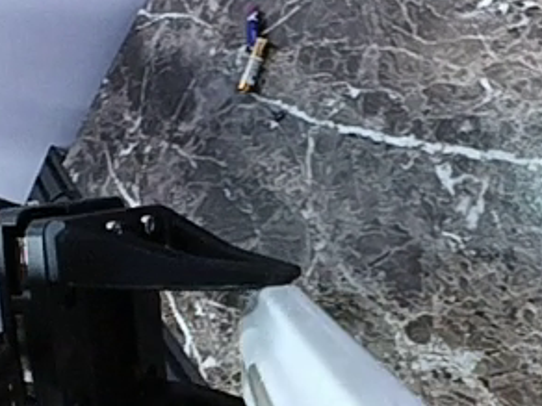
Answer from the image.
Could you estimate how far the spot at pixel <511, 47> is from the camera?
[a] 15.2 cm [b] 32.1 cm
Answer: b
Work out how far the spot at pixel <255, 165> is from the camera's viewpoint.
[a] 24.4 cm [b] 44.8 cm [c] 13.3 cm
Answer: b
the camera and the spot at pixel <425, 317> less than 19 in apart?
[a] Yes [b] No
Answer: a
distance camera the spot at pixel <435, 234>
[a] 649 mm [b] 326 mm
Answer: b
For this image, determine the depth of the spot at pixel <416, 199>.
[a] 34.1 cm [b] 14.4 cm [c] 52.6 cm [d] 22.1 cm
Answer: a
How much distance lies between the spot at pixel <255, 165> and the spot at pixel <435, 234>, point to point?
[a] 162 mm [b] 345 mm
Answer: a
